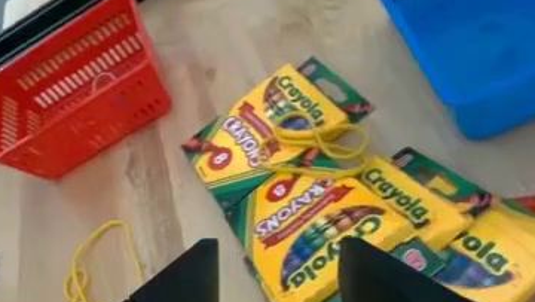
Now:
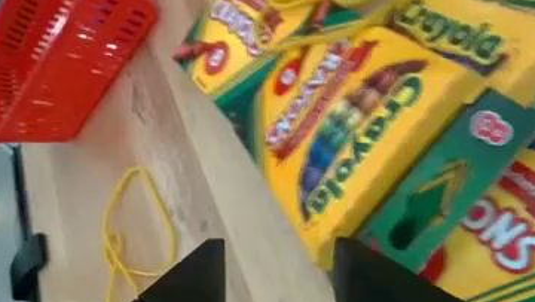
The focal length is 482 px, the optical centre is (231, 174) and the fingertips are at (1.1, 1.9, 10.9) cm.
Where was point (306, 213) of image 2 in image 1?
[286, 285]
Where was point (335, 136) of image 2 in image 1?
[315, 239]
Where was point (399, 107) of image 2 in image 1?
[363, 233]
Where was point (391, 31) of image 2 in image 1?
[360, 184]
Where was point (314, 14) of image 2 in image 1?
[305, 153]
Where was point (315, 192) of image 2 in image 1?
[296, 273]
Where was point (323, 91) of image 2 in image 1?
[308, 208]
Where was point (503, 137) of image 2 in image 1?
[420, 266]
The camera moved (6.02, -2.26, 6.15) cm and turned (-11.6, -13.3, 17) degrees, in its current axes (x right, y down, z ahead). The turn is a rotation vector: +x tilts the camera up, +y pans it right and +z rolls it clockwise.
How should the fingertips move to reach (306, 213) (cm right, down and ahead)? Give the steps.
Match in image 1: (286, 285)
Lens distortion: small
Without the rotation = (286, 285) rotated by (11.6, 13.3, -17) degrees = (418, 152)
Parallax in x = 418 - 306 = 112 px
Pixels from centre = 418 - 231 = 187 px
Depth = (focal length · move right - pixels from centre · move ahead) / parallax = (482 · 6.02 - 187 · 6.15) / 112 = (2901.64 - 1150.05) / 112 = 1751.59 / 112 = 15.6 cm
Right of the camera = (x - centre x) · depth / focal length = (306 - 231) · 15.6 / 482 = 2.4 cm
Down from the camera = (y - centre y) · depth / focal length = (213 - 174) · 15.6 / 482 = 1.3 cm
From the fingertips = (right, down, depth) - fingertips = (2.4, 1.3, 15.6) - (1.1, 1.9, 10.9) = (1.3, -0.6, 4.7) cm
Would the fingertips close on that exact spot? no
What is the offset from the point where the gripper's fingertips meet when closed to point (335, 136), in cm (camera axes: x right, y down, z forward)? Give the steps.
Match in image 1: (315, 239)
Lens distortion: small
Without the rotation = (315, 239) rotated by (11.6, 13.3, -17) degrees = (438, 96)
Parallax in x = 438 - 335 = 103 px
Pixels from centre = 438 - 231 = 207 px
Depth = (focal length · move right - pixels from centre · move ahead) / parallax = (482 · 6.02 - 207 · 6.15) / 103 = (2901.64 - 1273.05) / 103 = 1628.59 / 103 = 15.8 cm
Right of the camera = (x - centre x) · depth / focal length = (335 - 231) · 15.8 / 482 = 3.4 cm
Down from the camera = (y - centre y) · depth / focal length = (136 - 174) · 15.8 / 482 = -1.2 cm
From the fingertips = (right, down, depth) - fingertips = (3.4, -1.2, 15.8) - (1.1, 1.9, 10.9) = (2.3, -3.1, 4.9) cm
Would the fingertips close on that exact spot? no
